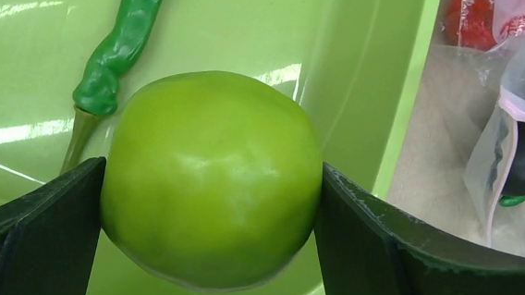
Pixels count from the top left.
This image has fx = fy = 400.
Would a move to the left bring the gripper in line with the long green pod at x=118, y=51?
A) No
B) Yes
B)
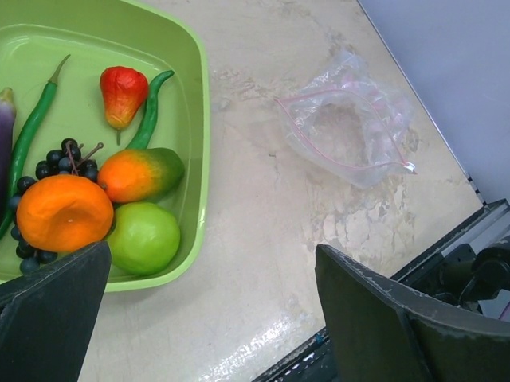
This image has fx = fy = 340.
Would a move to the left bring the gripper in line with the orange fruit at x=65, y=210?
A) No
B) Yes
B)
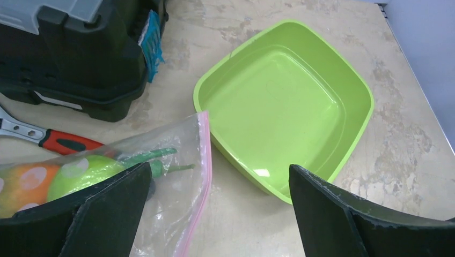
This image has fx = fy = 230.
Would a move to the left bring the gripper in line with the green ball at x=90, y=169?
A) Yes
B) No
A)
